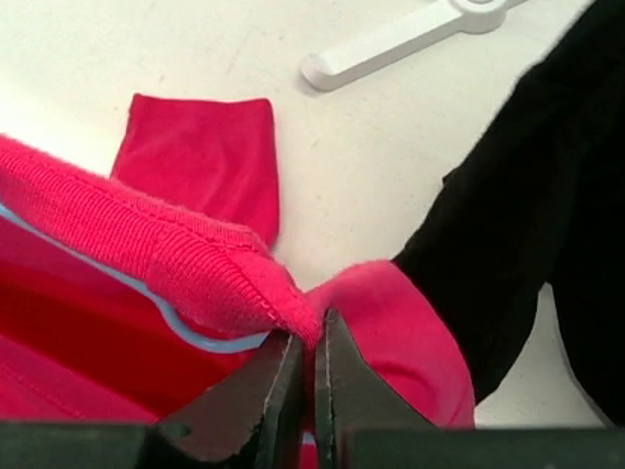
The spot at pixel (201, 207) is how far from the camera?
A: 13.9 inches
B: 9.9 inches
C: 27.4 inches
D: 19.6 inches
D: 19.6 inches

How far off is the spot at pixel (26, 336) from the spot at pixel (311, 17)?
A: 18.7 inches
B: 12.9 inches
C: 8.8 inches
A: 18.7 inches

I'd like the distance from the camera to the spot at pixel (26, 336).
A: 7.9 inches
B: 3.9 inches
A: 7.9 inches

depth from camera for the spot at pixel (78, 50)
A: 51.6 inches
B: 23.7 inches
B: 23.7 inches

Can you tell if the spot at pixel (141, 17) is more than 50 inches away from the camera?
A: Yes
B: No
B: No

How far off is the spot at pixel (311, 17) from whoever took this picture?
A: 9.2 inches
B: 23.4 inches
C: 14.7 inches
B: 23.4 inches

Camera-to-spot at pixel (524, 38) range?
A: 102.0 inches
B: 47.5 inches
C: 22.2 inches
C: 22.2 inches

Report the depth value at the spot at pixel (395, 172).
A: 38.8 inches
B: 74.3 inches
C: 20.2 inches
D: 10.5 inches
C: 20.2 inches

